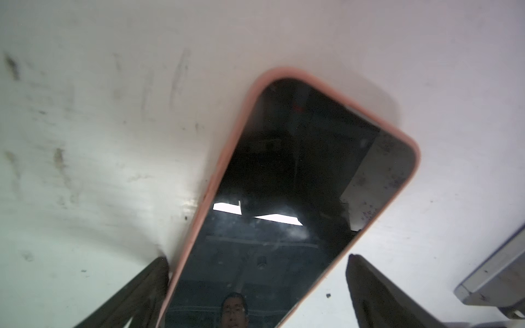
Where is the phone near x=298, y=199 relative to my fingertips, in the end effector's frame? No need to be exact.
Go 0.02m right, 0.04m up and 0.01m forward.
